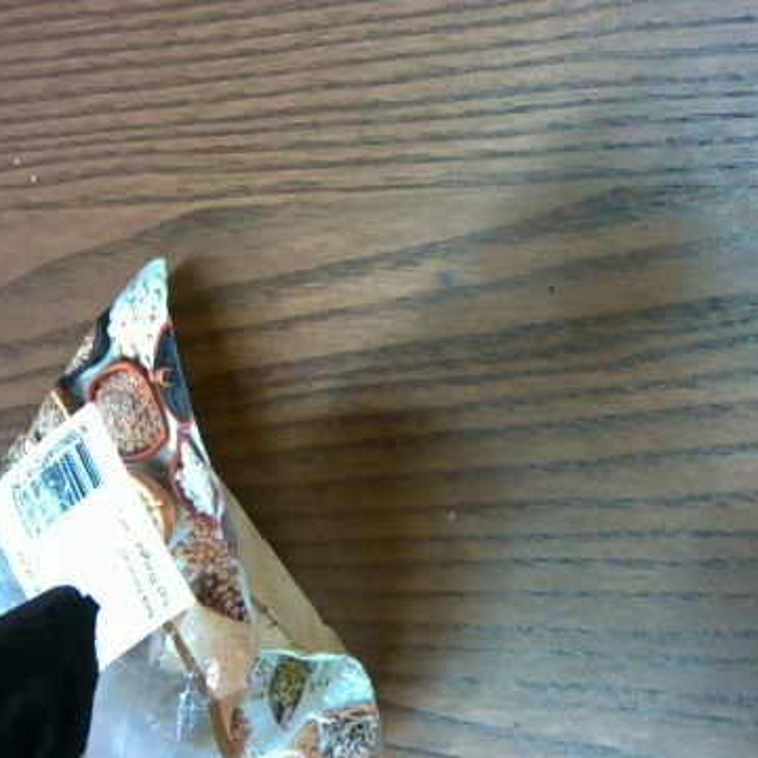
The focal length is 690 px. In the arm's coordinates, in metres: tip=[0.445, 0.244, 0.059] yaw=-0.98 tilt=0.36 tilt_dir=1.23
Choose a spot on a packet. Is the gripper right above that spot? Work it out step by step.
Packet: pixel (236, 683)
Where the gripper would land: (518, 489)
Error right in the picture ≈ -0.049 m
Error up in the picture ≈ -0.030 m
Picture right, in the arm's axes = (cos(yaw), sin(yaw)) = (cos(-0.98), sin(-0.98)) = (0.557, -0.830)
Picture up, in the arm's axes = (-sin(yaw), cos(yaw)) = (0.830, 0.557)
Move = error right · picture right + error up · picture up = -0.049 · (0.557, -0.830) + (-0.030) · (0.830, 0.557) = (-0.052, 0.024) m
Goal = tip + move = (0.445, 0.244) + (-0.052, 0.024) = (0.393, 0.268) m
Distance to move = √((-0.052)² + 0.024²) = 0.057 m
Lined up (within 0.02 m)? 0.057 ≥ 0.02, so no
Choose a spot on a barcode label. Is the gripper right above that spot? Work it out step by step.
Barcode label: pixel (49, 493)
Where the gripper would land: (518, 489)
Error right in the picture ≈ -0.096 m
Error up in the picture ≈ 0.002 m
Picture right, in the arm's axes = (cos(yaw), sin(yaw)) = (cos(-0.98), sin(-0.98)) = (0.557, -0.830)
Picture up, in the arm's axes = (-sin(yaw), cos(yaw)) = (0.830, 0.557)
Move = error right · picture right + error up · picture up = -0.096 · (0.557, -0.830) + 0.002 · (0.830, 0.557) = (-0.052, 0.081) m
Goal = tip + move = (0.445, 0.244) + (-0.052, 0.081) = (0.393, 0.325) m
Distance to move = √((-0.052)² + 0.081²) = 0.096 m
Lined up (within 0.02 m)? 0.096 ≥ 0.02, so no
